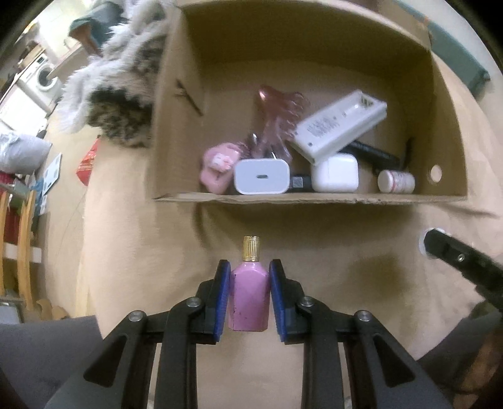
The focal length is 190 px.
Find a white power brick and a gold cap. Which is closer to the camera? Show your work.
White power brick: pixel (339, 127), depth ≈ 16.3 cm
Gold cap: pixel (251, 249), depth ≈ 10.9 cm
Compare the depths: 10.9 < 16.3
Answer: gold cap
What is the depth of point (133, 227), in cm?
18.6
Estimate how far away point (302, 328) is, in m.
0.066
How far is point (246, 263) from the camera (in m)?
0.109
